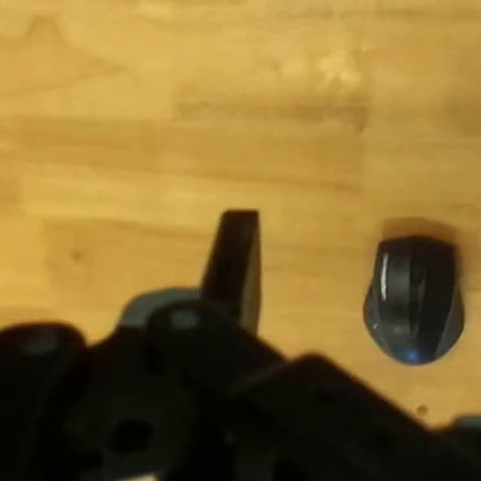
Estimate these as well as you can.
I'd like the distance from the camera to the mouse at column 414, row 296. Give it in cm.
Approx. 54.3 centimetres

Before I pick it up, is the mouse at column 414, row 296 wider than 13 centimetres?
No

